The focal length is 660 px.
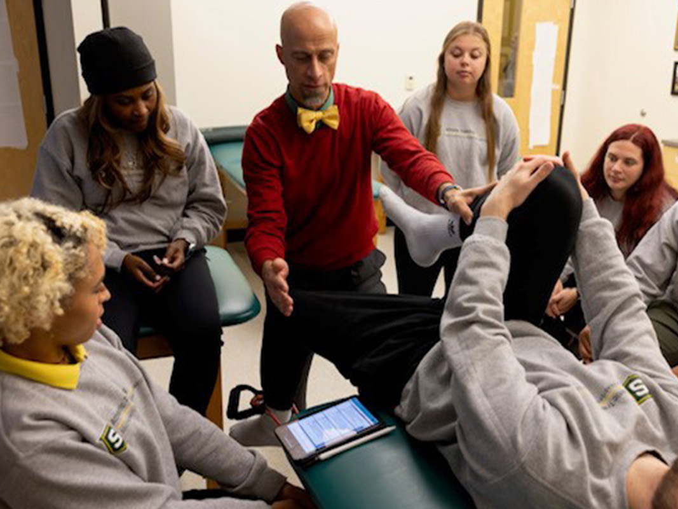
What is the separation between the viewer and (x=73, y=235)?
1080 millimetres

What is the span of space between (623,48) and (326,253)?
4.42 metres

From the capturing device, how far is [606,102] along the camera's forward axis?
549cm

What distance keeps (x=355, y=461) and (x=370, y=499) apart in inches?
3.7

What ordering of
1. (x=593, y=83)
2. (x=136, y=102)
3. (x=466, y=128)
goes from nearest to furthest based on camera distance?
(x=136, y=102), (x=466, y=128), (x=593, y=83)

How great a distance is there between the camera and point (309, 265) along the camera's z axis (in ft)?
6.49

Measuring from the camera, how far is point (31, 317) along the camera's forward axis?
100cm

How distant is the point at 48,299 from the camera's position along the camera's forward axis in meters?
1.01

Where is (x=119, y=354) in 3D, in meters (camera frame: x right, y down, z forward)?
(-0.41, 0.19, 1.26)

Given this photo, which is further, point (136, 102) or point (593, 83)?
point (593, 83)

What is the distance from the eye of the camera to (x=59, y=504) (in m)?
1.00

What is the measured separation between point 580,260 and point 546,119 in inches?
178

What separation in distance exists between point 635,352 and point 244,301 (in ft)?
3.53

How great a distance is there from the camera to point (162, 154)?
6.25ft

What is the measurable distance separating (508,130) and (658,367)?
151 cm

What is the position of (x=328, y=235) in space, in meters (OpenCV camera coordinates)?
(-0.03, -0.05, 1.94)

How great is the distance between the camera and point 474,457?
1037 millimetres

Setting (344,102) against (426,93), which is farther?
(426,93)

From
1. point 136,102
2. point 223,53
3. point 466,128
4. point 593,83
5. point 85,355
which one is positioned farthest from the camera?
point 593,83

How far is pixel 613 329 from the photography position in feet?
4.17

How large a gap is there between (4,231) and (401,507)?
2.46 ft

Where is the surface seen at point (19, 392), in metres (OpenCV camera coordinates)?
(-0.47, 0.20, 1.01)
